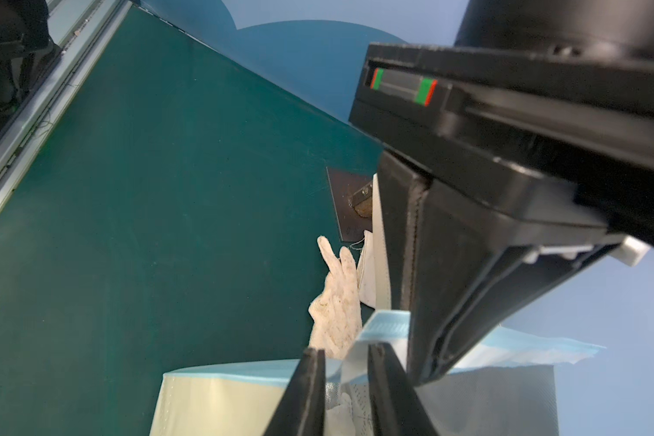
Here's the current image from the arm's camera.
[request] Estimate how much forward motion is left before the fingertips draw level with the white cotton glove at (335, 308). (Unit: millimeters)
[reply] 264 millimeters
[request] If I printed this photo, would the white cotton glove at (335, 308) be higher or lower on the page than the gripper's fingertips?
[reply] higher
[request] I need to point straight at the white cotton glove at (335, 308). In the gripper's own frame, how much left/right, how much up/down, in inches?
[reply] 0.5 inches left, 9.5 inches down
